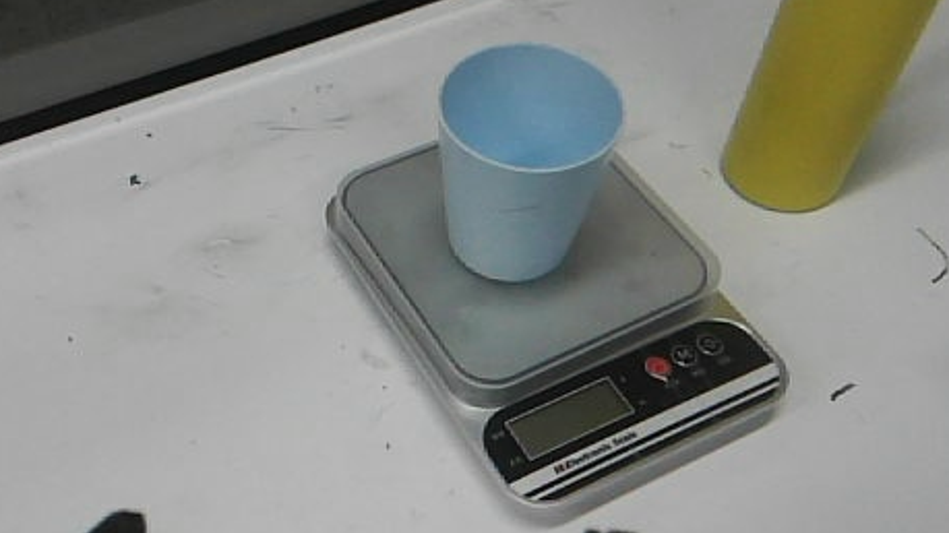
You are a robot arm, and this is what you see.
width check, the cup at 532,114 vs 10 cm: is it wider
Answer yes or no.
no

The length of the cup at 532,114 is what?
Roughly 10.0 cm.

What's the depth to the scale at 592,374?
Around 45.2 cm.

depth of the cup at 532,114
The depth is 45.1 cm.

